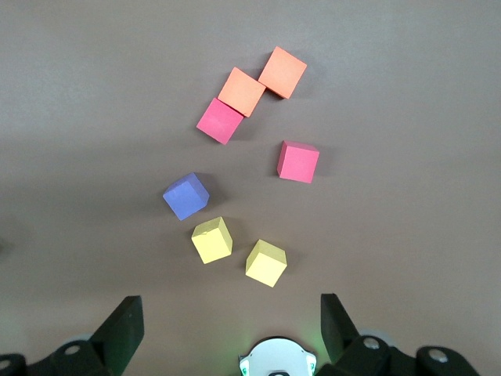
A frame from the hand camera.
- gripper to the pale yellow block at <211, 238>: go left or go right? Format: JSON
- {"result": "left"}
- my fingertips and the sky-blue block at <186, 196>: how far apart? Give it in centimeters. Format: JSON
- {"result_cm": 41.4}
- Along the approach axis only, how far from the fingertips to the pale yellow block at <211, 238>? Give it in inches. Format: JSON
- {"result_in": 16.5}
